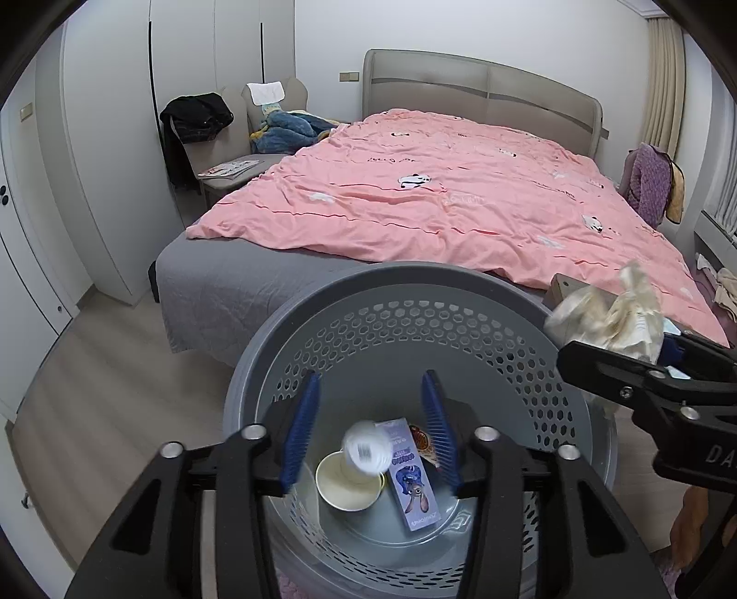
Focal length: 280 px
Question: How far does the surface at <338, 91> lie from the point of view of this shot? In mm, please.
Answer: 1844 millimeters.

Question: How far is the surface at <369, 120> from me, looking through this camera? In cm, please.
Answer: 156.1 centimeters.

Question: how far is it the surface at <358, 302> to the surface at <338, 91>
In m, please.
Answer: 2.494 meters.

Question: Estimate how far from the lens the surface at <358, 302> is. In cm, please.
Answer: 24.1 centimeters.

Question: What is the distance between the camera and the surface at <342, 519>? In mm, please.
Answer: 279 millimeters.

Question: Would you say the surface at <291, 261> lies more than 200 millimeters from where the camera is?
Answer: Yep.

